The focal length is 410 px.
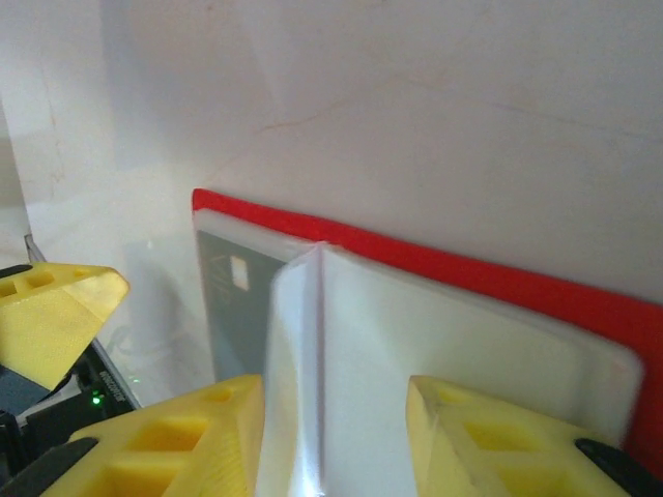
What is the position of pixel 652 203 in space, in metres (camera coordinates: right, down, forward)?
(0.050, -0.007, 0.062)

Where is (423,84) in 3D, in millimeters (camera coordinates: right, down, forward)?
(19, -34, 84)

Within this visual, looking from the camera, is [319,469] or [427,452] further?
[319,469]

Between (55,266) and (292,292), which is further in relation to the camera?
(55,266)

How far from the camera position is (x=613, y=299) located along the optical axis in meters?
0.068

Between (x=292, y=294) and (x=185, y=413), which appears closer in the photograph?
(x=185, y=413)

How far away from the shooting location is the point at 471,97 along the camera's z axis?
0.078 metres

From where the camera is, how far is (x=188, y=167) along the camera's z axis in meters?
0.167

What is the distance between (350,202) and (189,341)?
0.146 meters

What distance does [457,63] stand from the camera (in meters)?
0.078

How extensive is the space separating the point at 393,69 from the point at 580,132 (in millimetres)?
40

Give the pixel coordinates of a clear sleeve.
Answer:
(312, 343)

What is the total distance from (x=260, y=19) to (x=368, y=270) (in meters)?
0.077

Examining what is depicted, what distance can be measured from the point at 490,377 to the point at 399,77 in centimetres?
6.8

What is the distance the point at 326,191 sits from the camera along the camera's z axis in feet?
0.369

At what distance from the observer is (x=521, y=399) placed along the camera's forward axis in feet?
0.272

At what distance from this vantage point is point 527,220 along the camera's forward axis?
0.249ft

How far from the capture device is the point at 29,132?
0.372m
